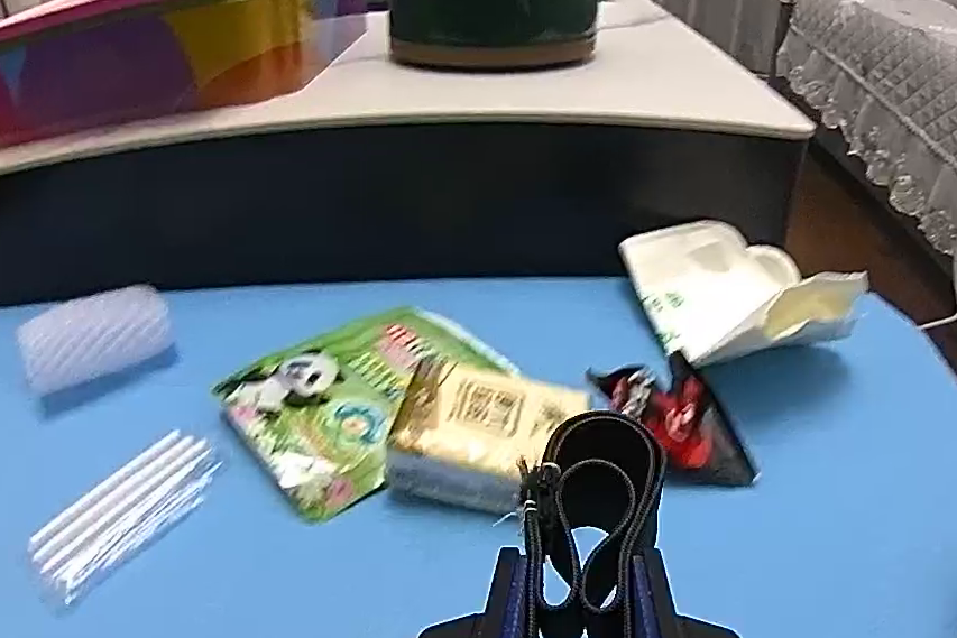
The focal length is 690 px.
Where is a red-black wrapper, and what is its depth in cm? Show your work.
Position in the image: (684, 417)
Opposite edges: (634, 366), (739, 485)
Apparent size = √((739 - 634)² + (485 - 366)²) = 159 px
True size ≈ 6.5 cm
Depth = focal length × true size / apparent size = 690 × 6.5 / 159 = 28.2 cm
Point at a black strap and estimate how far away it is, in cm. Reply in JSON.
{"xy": [597, 478], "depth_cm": 12.8}
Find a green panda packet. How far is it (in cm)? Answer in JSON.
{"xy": [311, 407], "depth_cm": 27.7}
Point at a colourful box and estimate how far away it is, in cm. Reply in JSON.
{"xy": [223, 33], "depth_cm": 30.5}
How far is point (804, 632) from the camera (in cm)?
22.6
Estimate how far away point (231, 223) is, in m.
0.342
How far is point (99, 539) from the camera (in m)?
0.218
